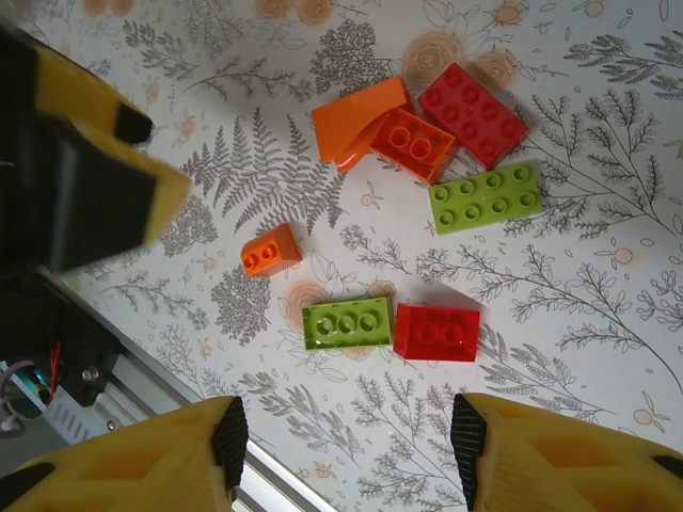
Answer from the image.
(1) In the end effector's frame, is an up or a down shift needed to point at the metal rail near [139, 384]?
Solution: Down
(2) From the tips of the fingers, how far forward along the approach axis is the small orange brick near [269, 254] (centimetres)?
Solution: 19.7 centimetres
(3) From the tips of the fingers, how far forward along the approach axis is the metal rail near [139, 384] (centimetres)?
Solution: 21.8 centimetres
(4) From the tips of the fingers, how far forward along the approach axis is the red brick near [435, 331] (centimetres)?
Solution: 13.9 centimetres
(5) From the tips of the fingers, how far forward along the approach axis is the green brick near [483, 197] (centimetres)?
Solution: 17.6 centimetres
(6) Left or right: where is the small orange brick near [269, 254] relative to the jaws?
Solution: Left
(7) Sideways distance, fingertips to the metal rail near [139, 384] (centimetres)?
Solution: Left 18.3 centimetres
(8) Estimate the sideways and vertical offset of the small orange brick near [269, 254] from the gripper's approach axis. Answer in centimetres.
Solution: Left 5.2 centimetres and down 5.1 centimetres
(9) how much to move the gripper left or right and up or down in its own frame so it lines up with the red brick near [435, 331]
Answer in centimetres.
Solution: Right 5.5 centimetres and down 7.6 centimetres
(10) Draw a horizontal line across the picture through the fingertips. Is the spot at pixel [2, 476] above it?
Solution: No
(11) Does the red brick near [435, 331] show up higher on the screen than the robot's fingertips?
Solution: Yes
